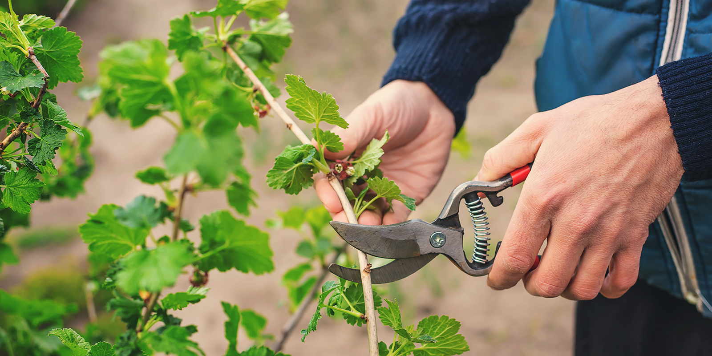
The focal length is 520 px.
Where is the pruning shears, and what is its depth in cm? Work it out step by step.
Position in the image: (430, 236)
Endpoints: (330, 271), (530, 170)
Span in pixels = sqrt((530 - 330)^2 + (271 - 170)^2) = 224 px
Actual span: about 11.8 cm
Depth = focal length * actual span / span in pixels = 520 * 11.8 / 224 = 27.4 cm
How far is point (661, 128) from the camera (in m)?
0.245
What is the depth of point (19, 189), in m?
0.207
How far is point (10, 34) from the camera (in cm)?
20.2
